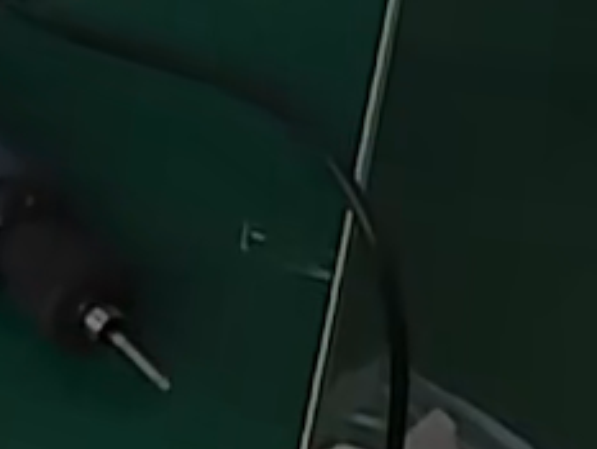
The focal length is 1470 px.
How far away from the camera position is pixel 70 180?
0.49 m

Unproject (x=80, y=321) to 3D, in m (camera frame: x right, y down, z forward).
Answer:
(-0.066, 0.030, 0.450)

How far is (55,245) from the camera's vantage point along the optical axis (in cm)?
46.8

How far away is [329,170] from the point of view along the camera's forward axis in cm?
52.4

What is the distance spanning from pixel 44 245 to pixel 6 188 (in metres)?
0.02

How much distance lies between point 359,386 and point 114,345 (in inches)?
19.52

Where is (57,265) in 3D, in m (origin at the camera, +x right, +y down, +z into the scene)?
(-0.075, 0.013, 0.464)

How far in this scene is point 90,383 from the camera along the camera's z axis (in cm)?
45.1

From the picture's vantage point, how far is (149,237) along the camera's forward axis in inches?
19.28

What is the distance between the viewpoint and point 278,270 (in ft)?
1.62

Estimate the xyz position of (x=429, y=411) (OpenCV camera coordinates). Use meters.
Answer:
(0.083, 0.118, 0.921)

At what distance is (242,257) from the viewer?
0.50m

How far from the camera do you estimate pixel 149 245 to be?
486 millimetres

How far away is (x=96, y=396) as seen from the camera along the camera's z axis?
45.1 cm
